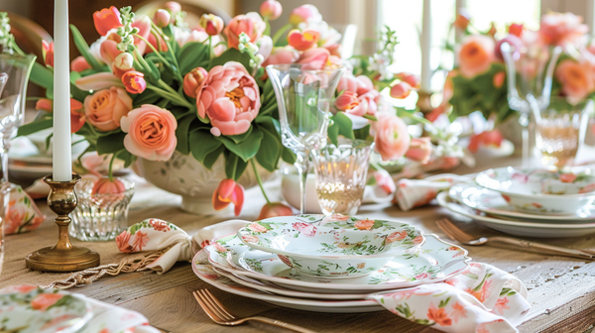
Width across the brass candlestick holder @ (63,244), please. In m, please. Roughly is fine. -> about 0.07 meters
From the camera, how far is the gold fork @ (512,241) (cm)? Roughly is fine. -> about 110 centimeters
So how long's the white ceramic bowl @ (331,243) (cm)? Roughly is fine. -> about 18 centimeters
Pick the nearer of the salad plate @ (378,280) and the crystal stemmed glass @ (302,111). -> the salad plate
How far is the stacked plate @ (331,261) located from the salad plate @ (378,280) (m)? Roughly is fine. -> about 0.06 meters
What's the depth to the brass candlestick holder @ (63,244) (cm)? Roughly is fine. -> about 98 centimeters
